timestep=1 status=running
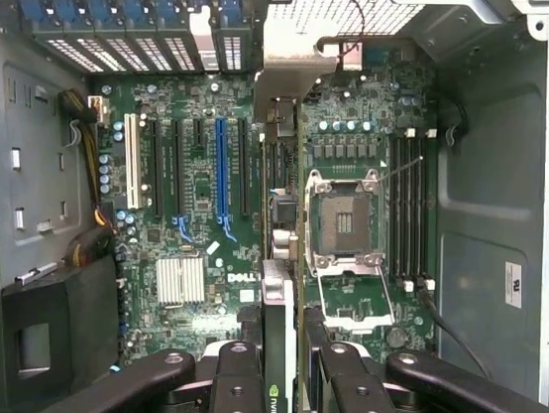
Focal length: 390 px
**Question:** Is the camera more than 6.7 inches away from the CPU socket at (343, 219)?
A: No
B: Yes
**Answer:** B: Yes

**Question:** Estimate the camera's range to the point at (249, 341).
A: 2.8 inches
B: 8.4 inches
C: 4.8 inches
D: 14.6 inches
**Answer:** C: 4.8 inches

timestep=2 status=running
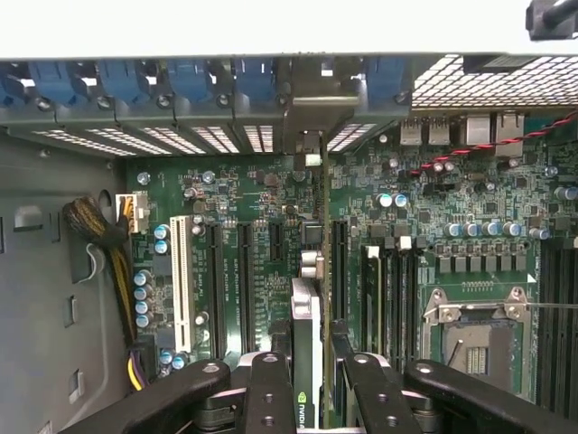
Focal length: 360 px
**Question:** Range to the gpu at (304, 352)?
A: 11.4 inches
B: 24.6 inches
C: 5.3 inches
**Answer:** C: 5.3 inches

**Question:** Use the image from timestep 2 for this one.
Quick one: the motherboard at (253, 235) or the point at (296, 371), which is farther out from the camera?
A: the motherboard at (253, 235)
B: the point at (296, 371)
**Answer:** A: the motherboard at (253, 235)

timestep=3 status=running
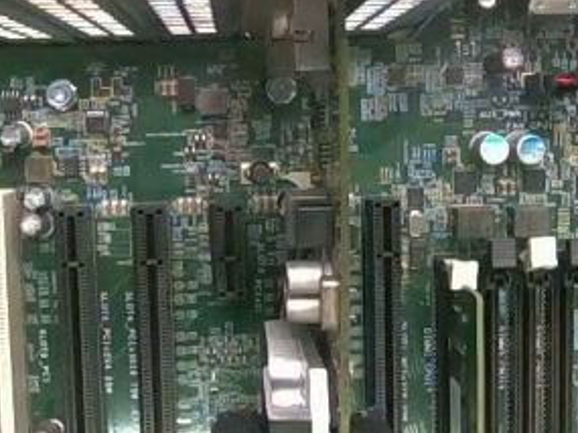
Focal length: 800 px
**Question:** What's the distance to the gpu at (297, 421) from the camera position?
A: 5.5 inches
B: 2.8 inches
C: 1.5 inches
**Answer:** A: 5.5 inches

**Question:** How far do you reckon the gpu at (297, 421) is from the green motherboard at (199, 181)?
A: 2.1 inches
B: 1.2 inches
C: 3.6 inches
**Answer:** C: 3.6 inches

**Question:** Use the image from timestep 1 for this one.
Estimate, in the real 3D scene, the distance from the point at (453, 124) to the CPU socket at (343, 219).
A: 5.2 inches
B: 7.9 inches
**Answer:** A: 5.2 inches

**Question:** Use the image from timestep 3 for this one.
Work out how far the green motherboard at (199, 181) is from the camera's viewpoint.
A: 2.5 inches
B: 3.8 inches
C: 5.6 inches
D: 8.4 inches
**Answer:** D: 8.4 inches

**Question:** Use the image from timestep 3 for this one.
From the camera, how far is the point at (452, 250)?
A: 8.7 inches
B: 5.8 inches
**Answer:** A: 8.7 inches

